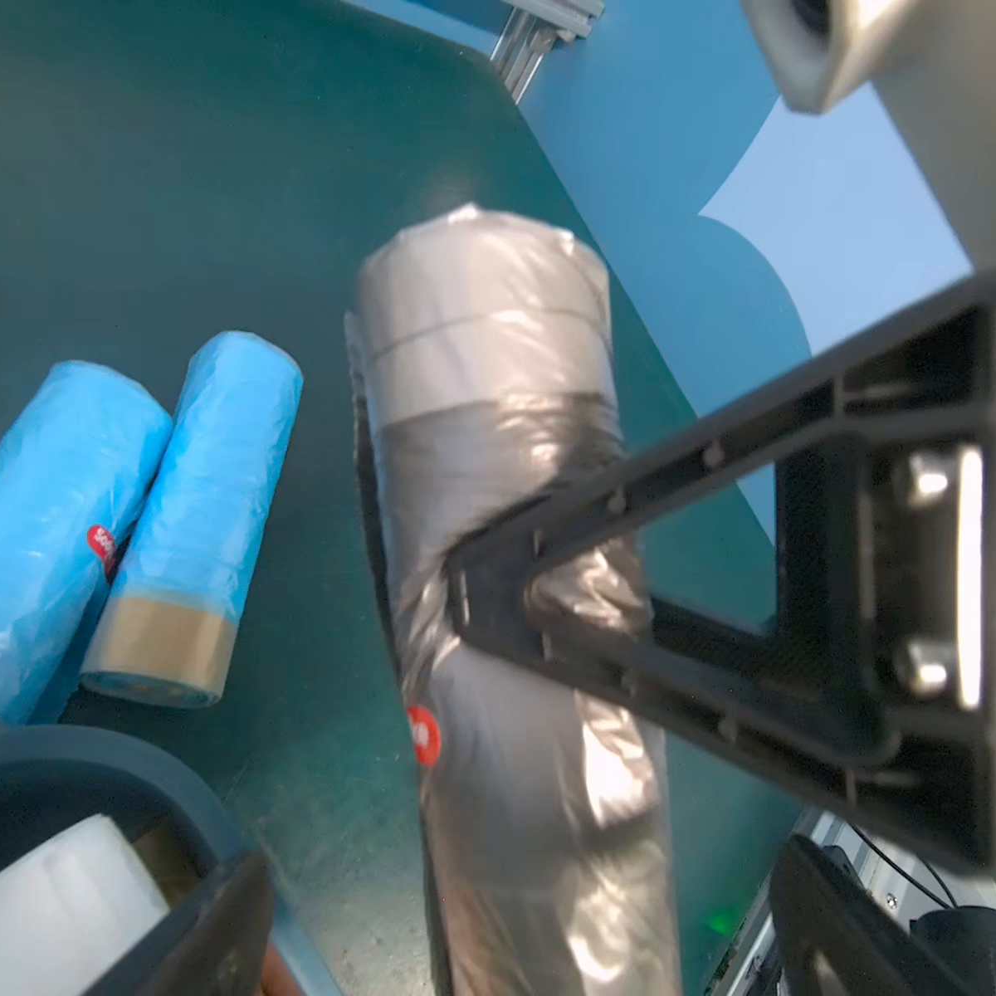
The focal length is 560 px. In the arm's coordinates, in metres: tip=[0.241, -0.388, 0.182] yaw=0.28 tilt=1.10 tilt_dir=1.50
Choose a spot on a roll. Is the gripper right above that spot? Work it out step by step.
Roll: at (158, 658)
Spot straight below the gripper: (514, 848)
Error right in the picture ≈ -0.059 m
Error up in the picture ≈ 0.055 m
Picture right, in the arm's axes = (cos(yaw), sin(yaw)) = (cos(0.28), sin(0.28)) = (0.961, 0.276)
Picture up, in the arm's axes = (-sin(yaw), cos(yaw)) = (-0.276, 0.961)
Move = error right · picture right + error up · picture up = -0.059 · (0.961, 0.276) + 0.055 · (-0.276, 0.961) = (-0.072, 0.037) m
New position = tip + move = (0.241, -0.388) + (-0.072, 0.037) = (0.169, -0.351) m
Length of the move = √((-0.072)² + 0.037²) = 0.081 m
Lined up (within 0.02 m)? 0.081 ≥ 0.02, so no
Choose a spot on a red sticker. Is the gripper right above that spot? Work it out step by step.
Red sticker: at (423, 728)
Spot straight below the gripper: (514, 848)
Error right in the picture ≈ -0.016 m
Error up in the picture ≈ 0.018 m
Picture right, in the arm's axes = (cos(yaw), sin(yaw)) = (cos(0.28), sin(0.28)) = (0.961, 0.276)
Picture up, in the arm's axes = (-sin(yaw), cos(yaw)) = (-0.276, 0.961)
Move = error right · picture right + error up · picture up = -0.016 · (0.961, 0.276) + 0.018 · (-0.276, 0.961) = (-0.020, 0.013) m
New position = tip + move = (0.241, -0.388) + (-0.020, 0.013) = (0.221, -0.375) m
Length of the move = √((-0.020)² + 0.013²) = 0.024 m
Lined up (within 0.02 m)? 0.024 ≥ 0.02, so no
